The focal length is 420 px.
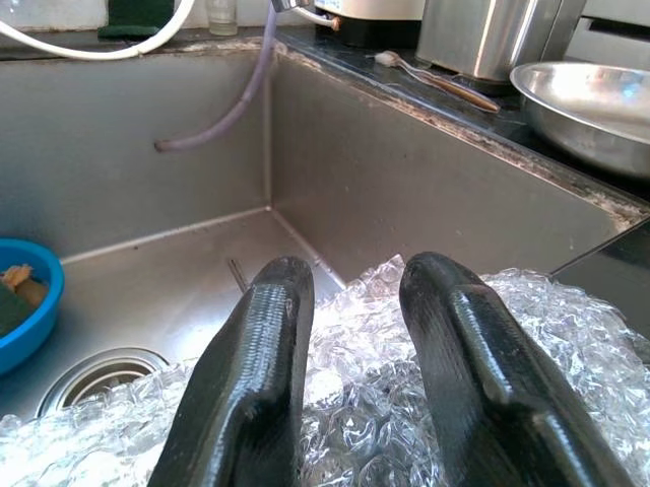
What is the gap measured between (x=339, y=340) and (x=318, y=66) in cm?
35.7

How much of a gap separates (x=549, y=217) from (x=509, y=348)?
22.0 cm

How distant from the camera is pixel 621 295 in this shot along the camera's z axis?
0.493 ft

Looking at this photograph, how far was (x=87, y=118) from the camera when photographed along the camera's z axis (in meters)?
0.404

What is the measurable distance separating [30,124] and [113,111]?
73 mm

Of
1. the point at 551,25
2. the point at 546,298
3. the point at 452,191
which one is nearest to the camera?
the point at 546,298

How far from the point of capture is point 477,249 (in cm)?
30.3

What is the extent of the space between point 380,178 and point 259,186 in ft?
0.788

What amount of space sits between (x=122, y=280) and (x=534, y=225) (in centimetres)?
42.4

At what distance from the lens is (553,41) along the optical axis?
1.148 feet

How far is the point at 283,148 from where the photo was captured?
50.7cm

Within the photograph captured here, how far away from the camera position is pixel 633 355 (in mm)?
118

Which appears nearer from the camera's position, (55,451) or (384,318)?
(55,451)

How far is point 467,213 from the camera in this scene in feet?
0.990

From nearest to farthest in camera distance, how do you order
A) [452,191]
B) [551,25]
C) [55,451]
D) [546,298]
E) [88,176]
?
[55,451] < [546,298] < [452,191] < [551,25] < [88,176]

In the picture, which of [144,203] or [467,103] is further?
[144,203]

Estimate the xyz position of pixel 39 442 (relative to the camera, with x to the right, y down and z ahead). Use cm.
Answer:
(-7.0, 4.8, 9.8)

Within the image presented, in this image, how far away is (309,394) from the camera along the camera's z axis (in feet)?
0.325

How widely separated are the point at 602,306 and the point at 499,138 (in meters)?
0.177

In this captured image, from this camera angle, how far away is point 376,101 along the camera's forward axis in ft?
1.166

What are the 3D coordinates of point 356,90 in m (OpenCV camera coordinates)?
(0.028, -0.142, 0.371)

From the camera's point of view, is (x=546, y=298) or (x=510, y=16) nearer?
(x=546, y=298)

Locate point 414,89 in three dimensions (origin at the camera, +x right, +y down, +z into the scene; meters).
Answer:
(0.076, -0.135, 0.349)
